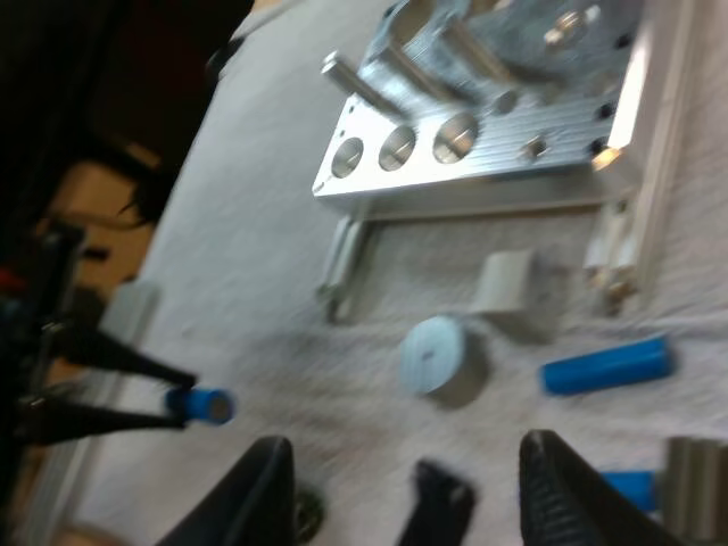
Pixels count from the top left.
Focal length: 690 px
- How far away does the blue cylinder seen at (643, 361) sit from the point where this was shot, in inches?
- Approximately 13.1 inches
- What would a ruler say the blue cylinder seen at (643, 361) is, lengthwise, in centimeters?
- Approximately 6.5 centimeters
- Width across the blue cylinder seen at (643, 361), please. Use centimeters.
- Approximately 1.8 centimeters
